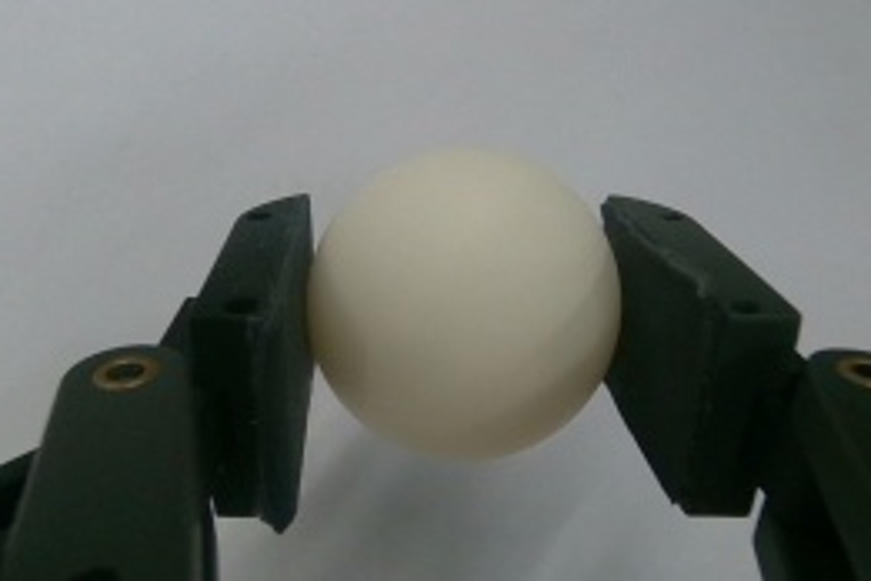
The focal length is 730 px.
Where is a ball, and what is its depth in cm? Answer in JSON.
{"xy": [462, 285], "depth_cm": 8.8}
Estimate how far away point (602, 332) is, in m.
0.096
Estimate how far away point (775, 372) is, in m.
0.081
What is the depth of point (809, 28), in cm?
20.6
